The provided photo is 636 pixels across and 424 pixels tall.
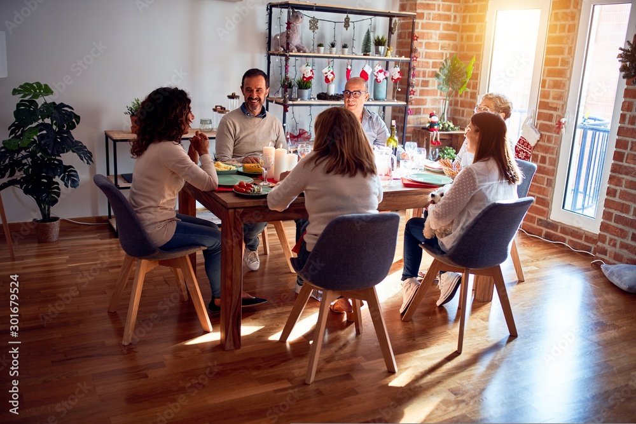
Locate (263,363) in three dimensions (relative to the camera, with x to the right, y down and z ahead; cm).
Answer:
(-24, 68, 266)

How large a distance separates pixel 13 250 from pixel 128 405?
6.75 ft

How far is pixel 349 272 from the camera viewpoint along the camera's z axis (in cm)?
243

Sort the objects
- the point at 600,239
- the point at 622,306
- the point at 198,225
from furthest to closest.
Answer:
the point at 600,239 > the point at 622,306 > the point at 198,225

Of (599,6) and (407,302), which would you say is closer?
(407,302)

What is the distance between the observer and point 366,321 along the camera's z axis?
3.15 meters

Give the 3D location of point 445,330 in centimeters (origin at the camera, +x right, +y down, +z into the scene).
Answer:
(67, 62, 309)

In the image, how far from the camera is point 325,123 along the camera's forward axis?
2.50m

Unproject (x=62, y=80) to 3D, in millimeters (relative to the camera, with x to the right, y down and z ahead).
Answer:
(-1840, -949, 4262)

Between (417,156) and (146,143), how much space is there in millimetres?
1482

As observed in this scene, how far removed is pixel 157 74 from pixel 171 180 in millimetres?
2102

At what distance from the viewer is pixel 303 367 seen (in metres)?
2.64

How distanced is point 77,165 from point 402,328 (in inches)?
111

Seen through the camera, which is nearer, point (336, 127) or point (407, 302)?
point (336, 127)

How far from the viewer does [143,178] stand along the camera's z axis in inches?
107

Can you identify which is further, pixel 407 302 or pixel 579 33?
pixel 579 33

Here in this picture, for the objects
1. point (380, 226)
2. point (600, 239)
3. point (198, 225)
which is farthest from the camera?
point (600, 239)

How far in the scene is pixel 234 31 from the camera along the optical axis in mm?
4750

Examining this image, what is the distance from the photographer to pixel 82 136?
14.5 ft

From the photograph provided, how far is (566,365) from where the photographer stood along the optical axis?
9.04 feet

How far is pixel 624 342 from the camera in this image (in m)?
3.01

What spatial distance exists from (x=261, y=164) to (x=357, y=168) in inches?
30.4

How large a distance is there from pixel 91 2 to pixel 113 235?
168 cm
